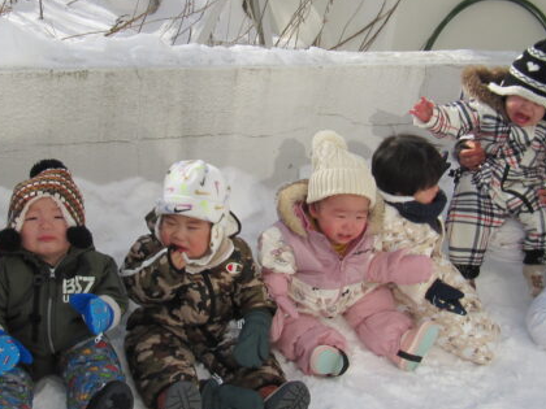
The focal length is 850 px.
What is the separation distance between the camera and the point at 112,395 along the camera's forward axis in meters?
2.10

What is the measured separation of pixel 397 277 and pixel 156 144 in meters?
0.98

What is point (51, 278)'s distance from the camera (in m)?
2.36

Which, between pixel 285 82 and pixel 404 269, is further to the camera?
pixel 285 82

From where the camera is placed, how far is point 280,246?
8.41 ft

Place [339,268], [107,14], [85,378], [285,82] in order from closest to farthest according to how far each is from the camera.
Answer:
[85,378], [339,268], [285,82], [107,14]

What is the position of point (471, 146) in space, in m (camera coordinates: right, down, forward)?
(0.69, -0.20, 2.95)

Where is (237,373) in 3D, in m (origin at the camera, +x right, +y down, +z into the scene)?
(-0.10, 0.47, 2.38)

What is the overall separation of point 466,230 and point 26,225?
149 cm

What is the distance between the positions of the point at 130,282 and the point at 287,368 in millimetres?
531

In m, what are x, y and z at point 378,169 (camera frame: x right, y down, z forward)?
(0.34, -0.11, 2.71)

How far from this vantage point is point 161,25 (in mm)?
4357

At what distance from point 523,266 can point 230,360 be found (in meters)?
1.24

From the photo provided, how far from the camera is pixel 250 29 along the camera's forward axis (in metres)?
4.16

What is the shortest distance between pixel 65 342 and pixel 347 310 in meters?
0.91

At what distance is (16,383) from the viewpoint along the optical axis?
2.16m

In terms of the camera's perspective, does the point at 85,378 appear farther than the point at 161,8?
No

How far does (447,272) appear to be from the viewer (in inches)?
109

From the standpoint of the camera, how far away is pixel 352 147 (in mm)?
3363

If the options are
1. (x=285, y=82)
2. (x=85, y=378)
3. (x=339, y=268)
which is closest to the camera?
(x=85, y=378)

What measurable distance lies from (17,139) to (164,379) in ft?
3.38

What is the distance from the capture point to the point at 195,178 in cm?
241
